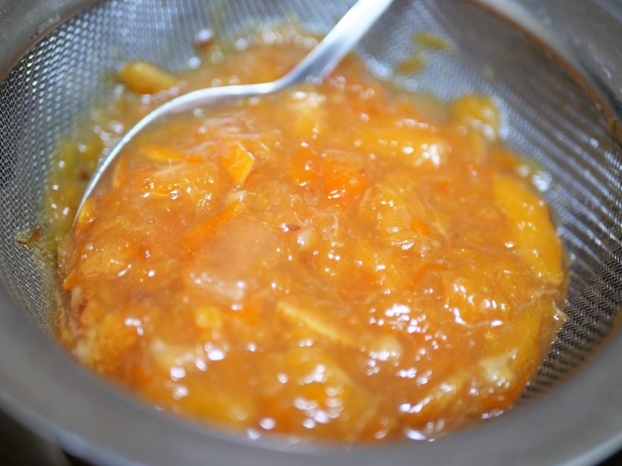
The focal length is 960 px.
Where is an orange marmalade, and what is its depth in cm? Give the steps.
Location: (313, 257)
Edges: (59, 220), (563, 283)
Size in pixels = √((563 - 59)² + (283 - 220)²) = 508 px
True size ≈ 10.3 cm
Depth = focal length · true size / size in pixels = 960 · 10.3 / 508 = 19.5 cm
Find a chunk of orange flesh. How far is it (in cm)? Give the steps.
Location: (529, 228)
Edges: (502, 176), (559, 281)
Size in pixels = √((559 - 502)² + (281 - 176)²) = 119 px
True size ≈ 2.7 cm
Depth = focal length · true size / size in pixels = 960 · 2.7 / 119 = 21.8 cm
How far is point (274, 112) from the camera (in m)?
0.230
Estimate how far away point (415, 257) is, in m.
0.199
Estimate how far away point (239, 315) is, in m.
0.184
